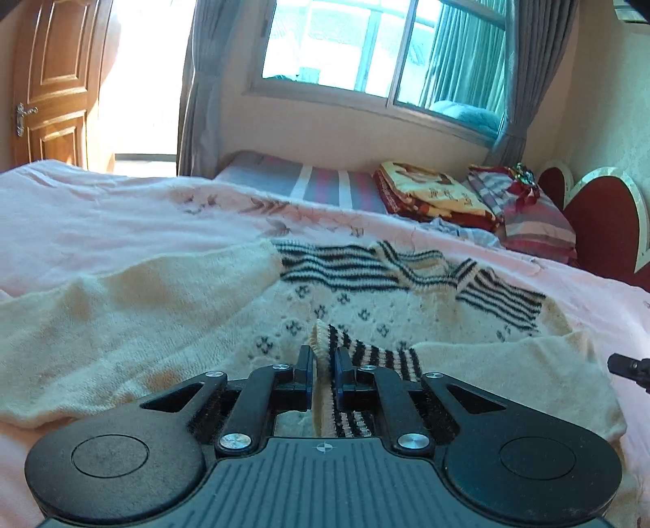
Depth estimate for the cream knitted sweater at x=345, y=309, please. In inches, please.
11.0

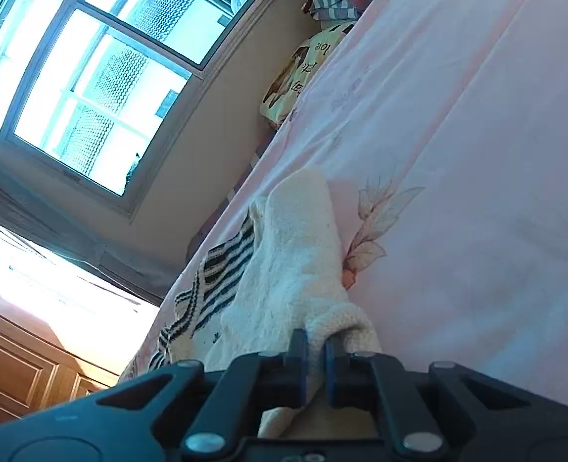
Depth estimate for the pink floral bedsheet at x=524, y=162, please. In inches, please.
5.1

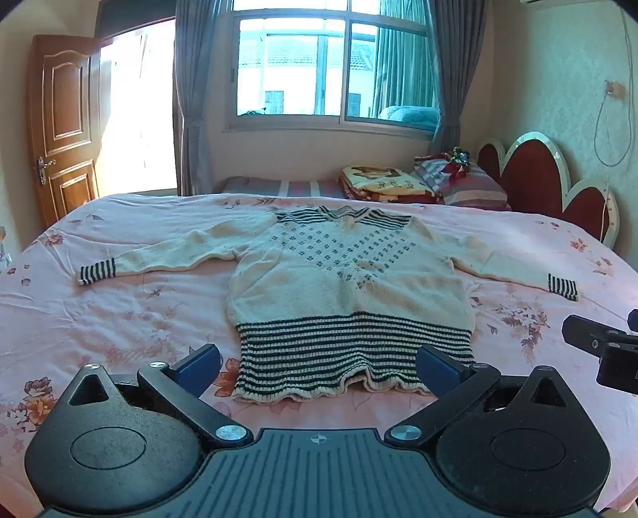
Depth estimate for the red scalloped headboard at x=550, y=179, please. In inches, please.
53.9

